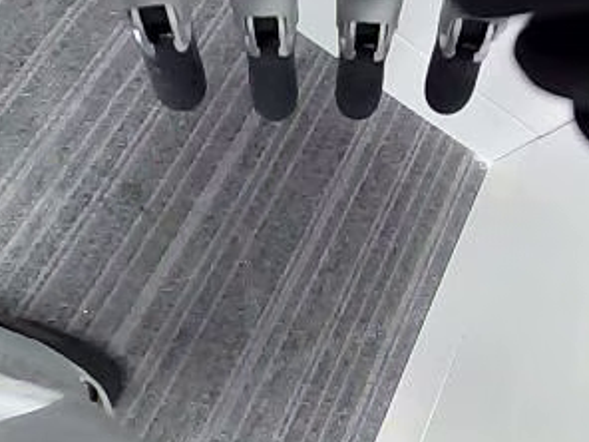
I'd like to know which is nearer the camera: pixel (381, 44) or pixel (512, 329). Answer in JSON.

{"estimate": "pixel (381, 44)"}

I'd like to know which is nearer the camera: pixel (552, 18) or pixel (410, 120). Answer in JSON.

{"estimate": "pixel (552, 18)"}

I'd like to know which is nearer the camera: pixel (387, 343) or pixel (32, 327). Answer in JSON.

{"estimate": "pixel (32, 327)"}

depth of pixel (231, 399)
(Unit: m) A rough figure will do. Answer in JSON.

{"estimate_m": 0.59}

